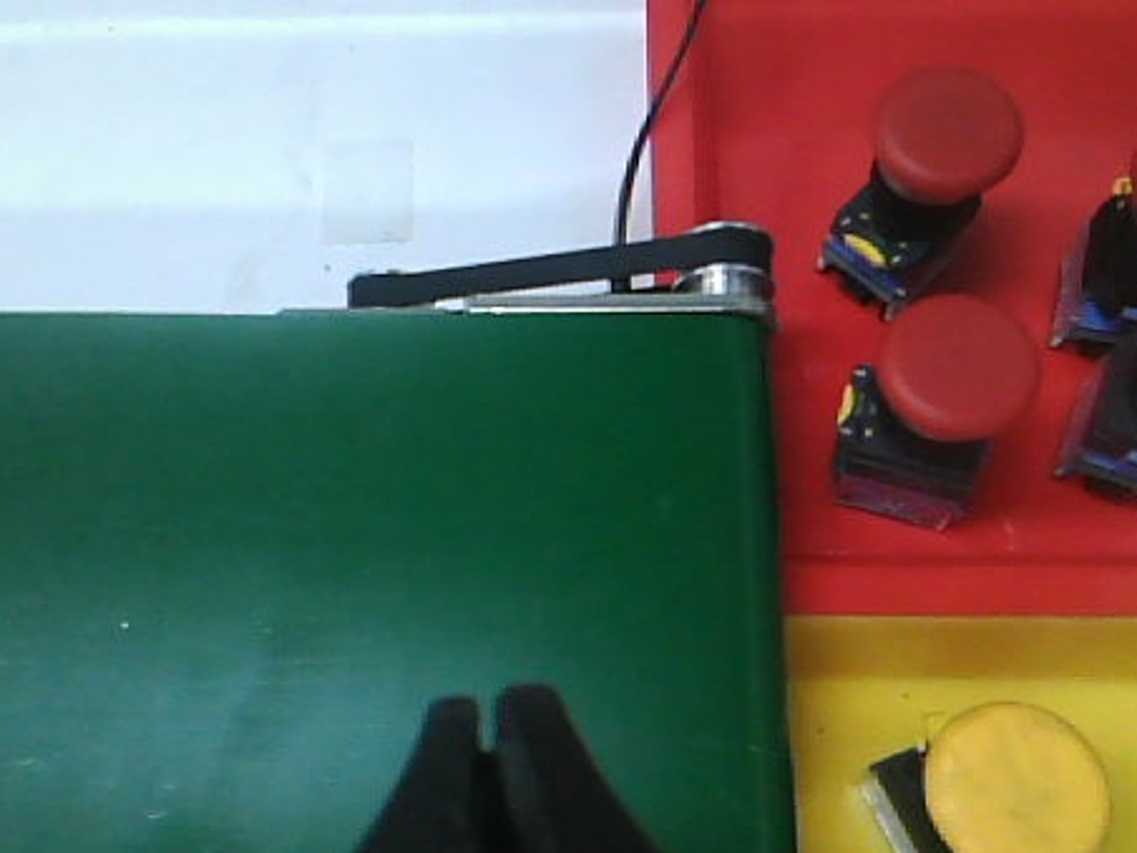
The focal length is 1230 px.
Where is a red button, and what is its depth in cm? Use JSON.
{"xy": [957, 363], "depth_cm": 29.6}
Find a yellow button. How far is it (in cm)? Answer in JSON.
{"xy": [1020, 796], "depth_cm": 26.1}
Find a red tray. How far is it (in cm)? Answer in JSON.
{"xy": [1125, 3], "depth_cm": 42.0}
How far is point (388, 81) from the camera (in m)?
0.441
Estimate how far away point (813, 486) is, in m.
0.367
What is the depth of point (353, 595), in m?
0.299
